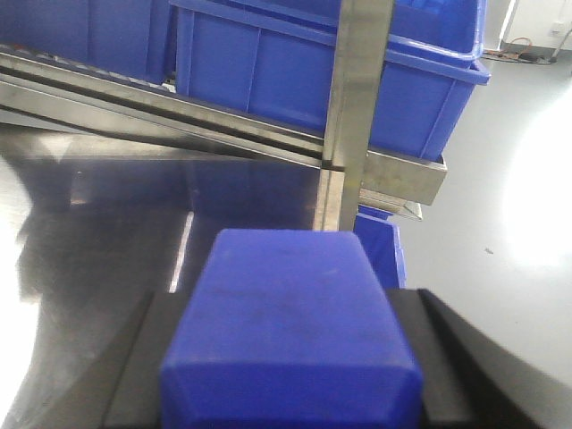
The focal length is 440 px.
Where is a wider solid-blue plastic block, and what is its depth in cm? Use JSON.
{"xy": [289, 340], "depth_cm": 7.4}
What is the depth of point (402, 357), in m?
0.070
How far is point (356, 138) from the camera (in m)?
0.626
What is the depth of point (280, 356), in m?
0.070
